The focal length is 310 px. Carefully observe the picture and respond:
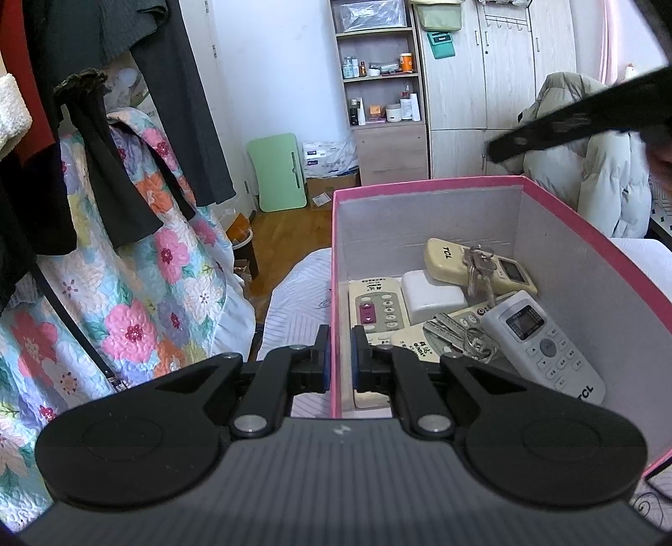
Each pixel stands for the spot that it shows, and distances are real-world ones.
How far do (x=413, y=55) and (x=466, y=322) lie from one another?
185.5 centimetres

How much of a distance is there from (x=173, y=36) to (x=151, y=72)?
0.111m

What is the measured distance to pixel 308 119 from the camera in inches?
78.89

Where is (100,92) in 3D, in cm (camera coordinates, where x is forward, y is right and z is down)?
(54.3, -62.4, -43.4)

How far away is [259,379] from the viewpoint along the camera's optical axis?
0.077 metres

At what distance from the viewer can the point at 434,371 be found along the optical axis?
8.7 cm

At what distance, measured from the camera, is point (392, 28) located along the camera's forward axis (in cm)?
140.1

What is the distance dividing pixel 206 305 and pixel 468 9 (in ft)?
6.408

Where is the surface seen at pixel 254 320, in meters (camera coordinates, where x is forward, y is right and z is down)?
(1.136, -0.324, 0.230)

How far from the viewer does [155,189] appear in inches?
31.50

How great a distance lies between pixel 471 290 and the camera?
25.6 centimetres

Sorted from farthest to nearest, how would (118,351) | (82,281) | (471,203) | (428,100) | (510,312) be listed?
(428,100), (118,351), (82,281), (471,203), (510,312)

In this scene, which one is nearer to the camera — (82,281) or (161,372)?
(82,281)

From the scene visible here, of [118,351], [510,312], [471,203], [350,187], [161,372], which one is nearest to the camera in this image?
[510,312]

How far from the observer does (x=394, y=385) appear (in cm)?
8.5

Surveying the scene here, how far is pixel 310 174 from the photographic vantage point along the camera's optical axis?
2054mm

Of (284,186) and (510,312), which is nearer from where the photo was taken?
(510,312)

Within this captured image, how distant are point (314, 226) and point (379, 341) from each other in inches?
72.66

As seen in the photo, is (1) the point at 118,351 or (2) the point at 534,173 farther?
(2) the point at 534,173

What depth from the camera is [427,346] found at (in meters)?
0.213

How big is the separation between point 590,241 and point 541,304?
0.336 ft

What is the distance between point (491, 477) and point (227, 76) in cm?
238.6

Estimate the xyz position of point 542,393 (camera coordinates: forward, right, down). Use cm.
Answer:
(6.1, 5.0, 3.3)
